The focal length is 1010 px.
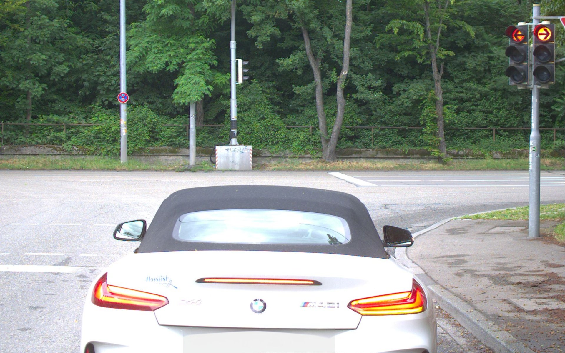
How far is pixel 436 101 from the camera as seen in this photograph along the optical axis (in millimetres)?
40201

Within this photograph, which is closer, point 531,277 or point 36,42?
point 531,277

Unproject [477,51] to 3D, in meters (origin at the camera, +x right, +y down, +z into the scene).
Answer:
(9.21, -5.67, 47.14)

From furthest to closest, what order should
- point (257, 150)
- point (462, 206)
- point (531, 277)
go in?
1. point (257, 150)
2. point (462, 206)
3. point (531, 277)

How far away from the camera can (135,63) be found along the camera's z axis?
41.0 metres

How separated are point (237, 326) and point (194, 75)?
3661 centimetres

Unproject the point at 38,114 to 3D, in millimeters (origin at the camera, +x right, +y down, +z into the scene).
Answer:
(-9937, -2390, 41462)

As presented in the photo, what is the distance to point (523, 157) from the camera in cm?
4084

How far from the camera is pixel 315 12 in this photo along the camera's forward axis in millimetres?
39058

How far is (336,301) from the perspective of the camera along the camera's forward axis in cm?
469

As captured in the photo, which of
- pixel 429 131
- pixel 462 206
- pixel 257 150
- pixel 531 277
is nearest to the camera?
pixel 531 277

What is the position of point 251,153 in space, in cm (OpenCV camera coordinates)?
(-112, -75, 3913)

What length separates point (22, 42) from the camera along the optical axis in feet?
139

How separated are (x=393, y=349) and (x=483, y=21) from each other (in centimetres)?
4000

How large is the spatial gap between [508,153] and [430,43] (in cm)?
566

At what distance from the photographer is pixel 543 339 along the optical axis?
310 inches

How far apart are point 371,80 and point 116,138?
10.5 m

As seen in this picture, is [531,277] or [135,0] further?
[135,0]

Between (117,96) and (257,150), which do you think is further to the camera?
(117,96)

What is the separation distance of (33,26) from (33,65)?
9.36 feet

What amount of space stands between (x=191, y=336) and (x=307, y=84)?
3966 centimetres

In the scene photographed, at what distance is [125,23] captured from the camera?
43936 millimetres

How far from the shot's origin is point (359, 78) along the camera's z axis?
44.0m
